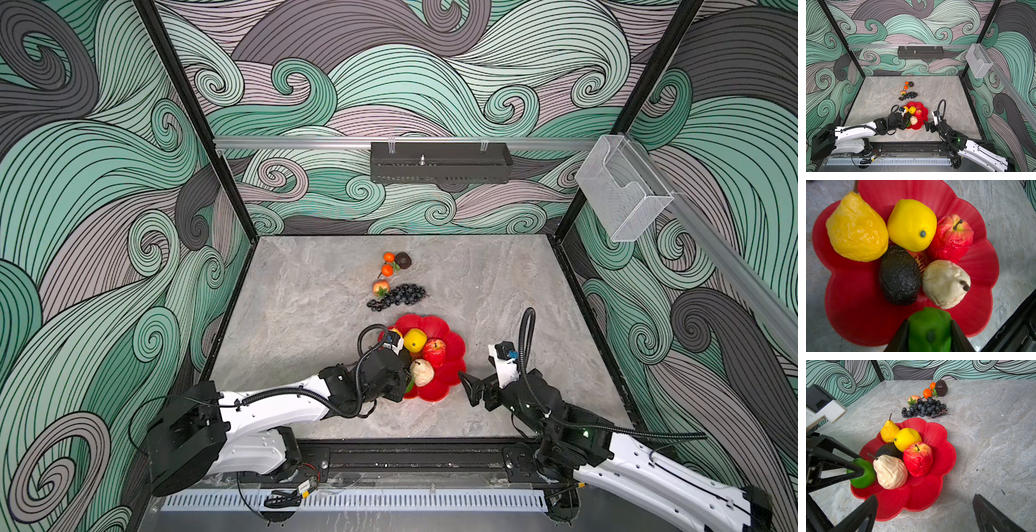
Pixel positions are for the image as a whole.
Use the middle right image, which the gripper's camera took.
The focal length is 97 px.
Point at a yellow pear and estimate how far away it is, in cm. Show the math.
Position in the image: (856, 229)
Endpoints: (836, 251), (877, 212)
Apparent span = sqrt((877 - 836)^2 + (251 - 212)^2) = 57 px
Actual span: about 5.3 cm
Depth = focal length * actual span / apparent span = 97 * 5.3 / 57 = 9.0 cm
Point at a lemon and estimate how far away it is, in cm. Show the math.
Position in the image: (911, 224)
Endpoints: (890, 214), (934, 236)
Apparent span = sqrt((934 - 890)^2 + (236 - 214)^2) = 49 px
Actual span: about 6.0 cm
Depth = focal length * actual span / apparent span = 97 * 6.0 / 49 = 11.9 cm
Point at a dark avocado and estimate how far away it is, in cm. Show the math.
Position in the image: (899, 275)
Endpoints: (878, 273), (921, 277)
Apparent span = sqrt((921 - 878)^2 + (277 - 273)^2) = 43 px
Actual span: about 5.1 cm
Depth = focal length * actual span / apparent span = 97 * 5.1 / 43 = 11.5 cm
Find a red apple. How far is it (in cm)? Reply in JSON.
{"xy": [953, 238], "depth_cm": 12.9}
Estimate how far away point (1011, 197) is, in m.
0.347
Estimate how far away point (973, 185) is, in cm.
28.5
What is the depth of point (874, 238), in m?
0.099
